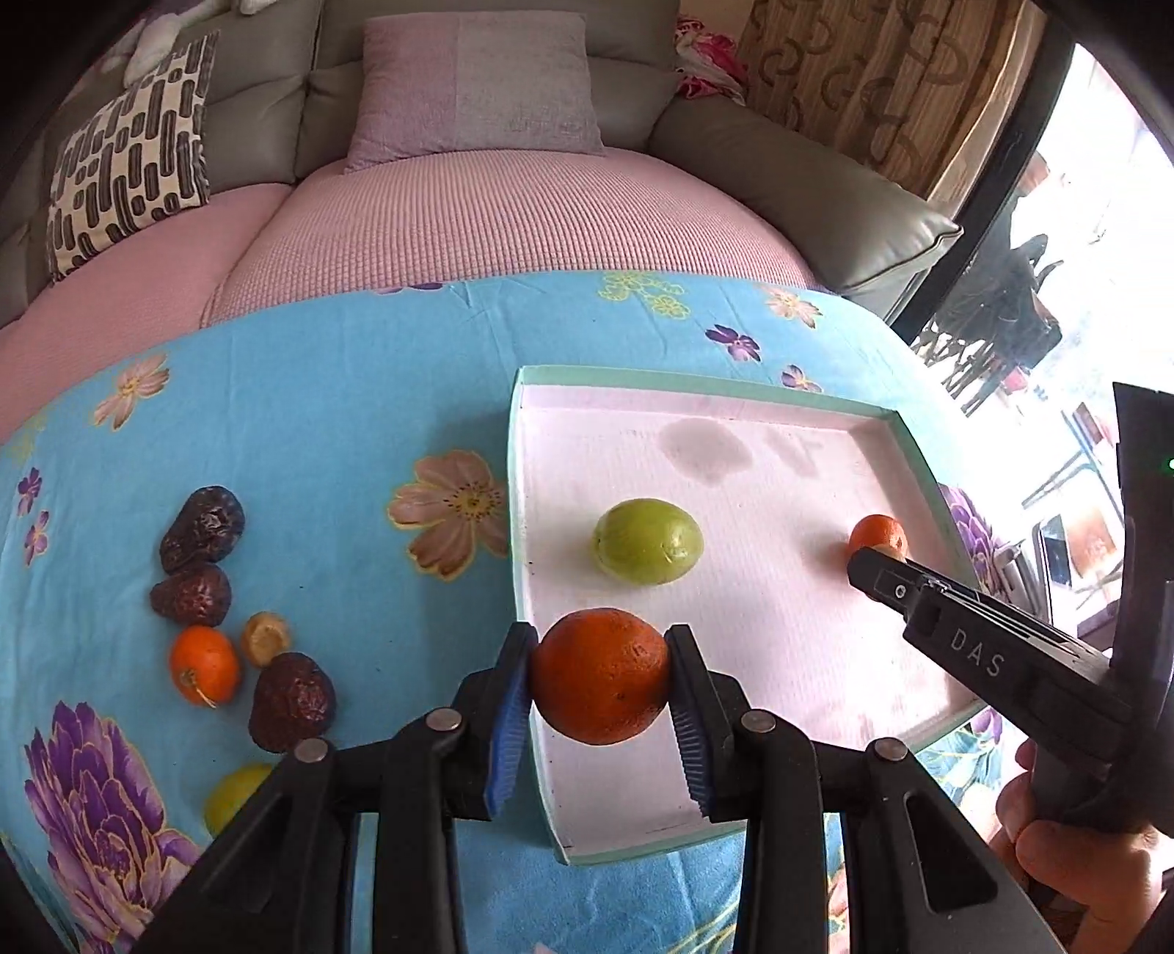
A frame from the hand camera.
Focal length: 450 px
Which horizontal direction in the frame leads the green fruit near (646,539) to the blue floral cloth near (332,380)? left
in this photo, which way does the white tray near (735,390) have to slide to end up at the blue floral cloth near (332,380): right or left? left
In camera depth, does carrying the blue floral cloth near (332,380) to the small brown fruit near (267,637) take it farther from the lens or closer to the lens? closer
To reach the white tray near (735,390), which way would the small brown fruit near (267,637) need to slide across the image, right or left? right
